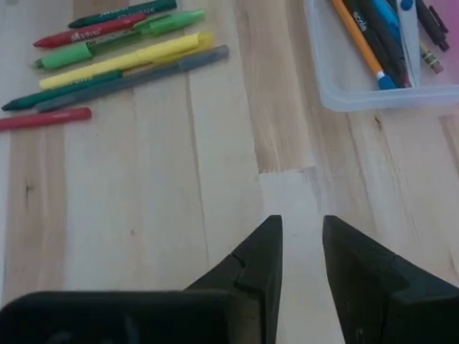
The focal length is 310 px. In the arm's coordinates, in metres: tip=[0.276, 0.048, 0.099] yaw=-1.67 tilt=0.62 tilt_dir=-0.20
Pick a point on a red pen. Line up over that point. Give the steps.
Red pen: pixel (97, 30)
Spot straight below the gripper: (277, 242)
Error right in the picture: about -0.146 m
Error up in the picture: about 0.167 m
Picture right, in the arm's axes = (cos(yaw), sin(yaw)) = (cos(-1.67), sin(-1.67)) = (-0.099, -0.995)
Picture up, in the arm's axes = (-sin(yaw), cos(yaw)) = (0.995, -0.099)
Move = error right * picture right + error up * picture up = -0.146 * (-0.099, -0.995) + 0.167 * (0.995, -0.099) = (0.181, 0.129) m
Target = tip + move = (0.276, 0.048) + (0.181, 0.129) = (0.457, 0.177) m
Distance to move = sqrt(0.181^2 + 0.129^2) = 0.222 m
Lined up before the move (within 0.02 m)? 0.222 >= 0.02, so no
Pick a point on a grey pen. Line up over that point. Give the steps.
Grey pen: pixel (216, 53)
Spot straight below the gripper: (277, 242)
Error right in the picture: about -0.050 m
Error up in the picture: about 0.150 m
Picture right, in the arm's axes = (cos(yaw), sin(yaw)) = (cos(-1.67), sin(-1.67)) = (-0.099, -0.995)
Picture up, in the arm's axes = (-sin(yaw), cos(yaw)) = (0.995, -0.099)
Move = error right * picture right + error up * picture up = -0.050 * (-0.099, -0.995) + 0.150 * (0.995, -0.099) = (0.154, 0.035) m
Target = tip + move = (0.276, 0.048) + (0.154, 0.035) = (0.430, 0.083) m
Distance to move = sqrt(0.154^2 + 0.035^2) = 0.158 m
Lined up before the move (within 0.02 m)? 0.158 >= 0.02, so no
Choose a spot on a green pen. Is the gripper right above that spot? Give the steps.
Green pen: pixel (154, 27)
Spot straight below the gripper: (277, 242)
Error right in the picture: about -0.101 m
Error up in the picture: about 0.171 m
Picture right, in the arm's axes = (cos(yaw), sin(yaw)) = (cos(-1.67), sin(-1.67)) = (-0.099, -0.995)
Picture up, in the arm's axes = (-sin(yaw), cos(yaw)) = (0.995, -0.099)
Move = error right * picture right + error up * picture up = -0.101 * (-0.099, -0.995) + 0.171 * (0.995, -0.099) = (0.180, 0.084) m
Target = tip + move = (0.276, 0.048) + (0.180, 0.084) = (0.456, 0.132) m
Distance to move = sqrt(0.180^2 + 0.084^2) = 0.199 m
Lined up (within 0.02 m)? 0.199 >= 0.02, so no
